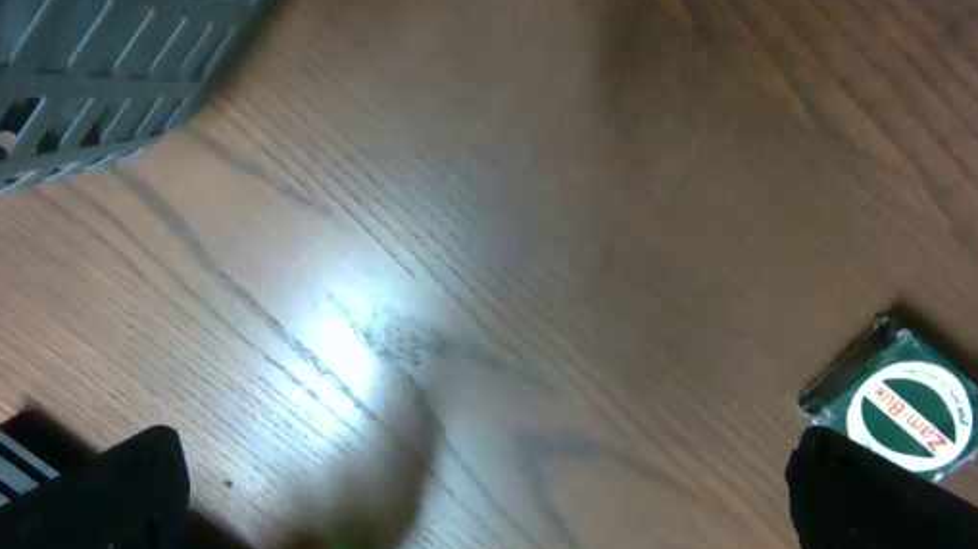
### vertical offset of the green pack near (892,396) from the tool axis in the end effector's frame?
down by 4.7 inches

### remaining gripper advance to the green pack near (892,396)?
6.3 inches

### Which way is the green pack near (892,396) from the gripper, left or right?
right

